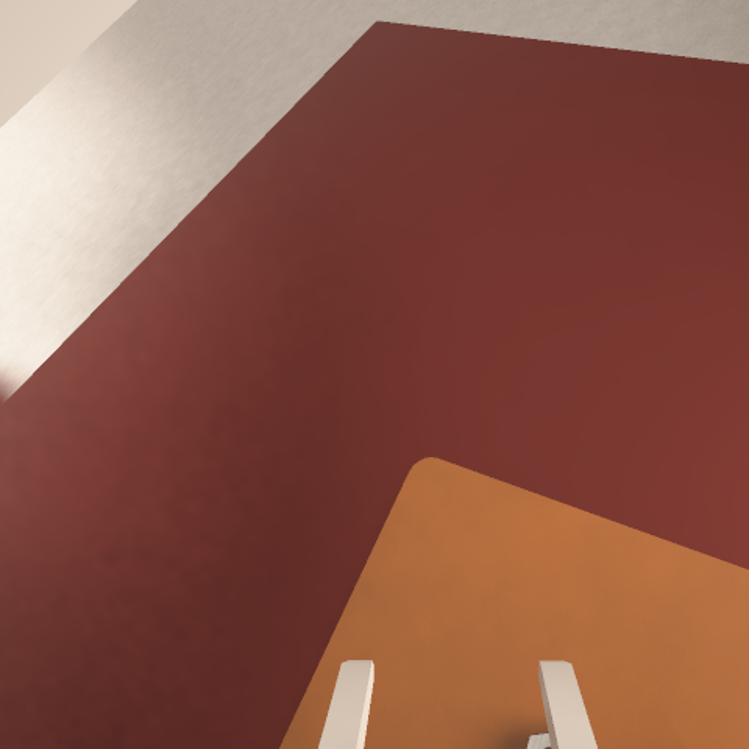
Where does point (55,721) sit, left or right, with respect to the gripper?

left

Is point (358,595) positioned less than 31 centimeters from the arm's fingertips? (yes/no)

yes

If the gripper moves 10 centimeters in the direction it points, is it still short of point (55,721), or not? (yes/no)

yes

